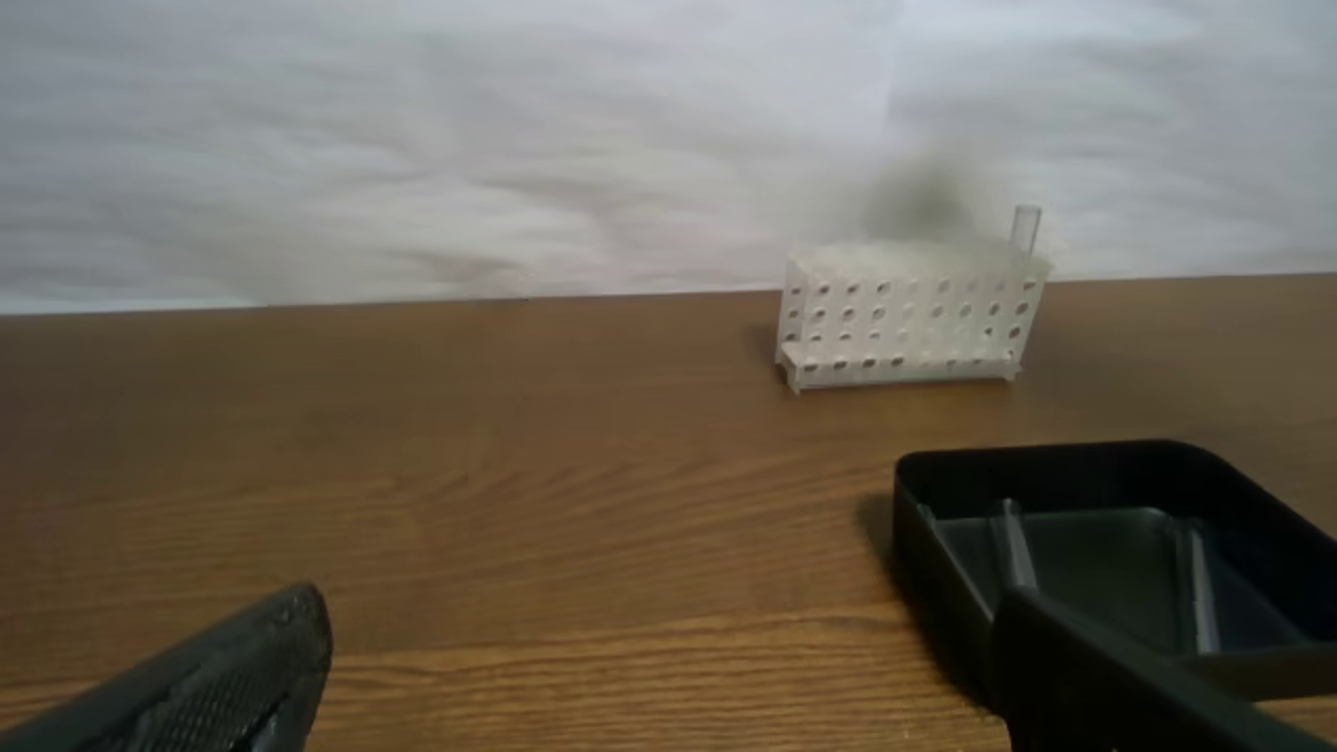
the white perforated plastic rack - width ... 99 millimeters
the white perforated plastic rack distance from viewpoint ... 475 millimeters
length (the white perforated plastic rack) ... 186 millimeters
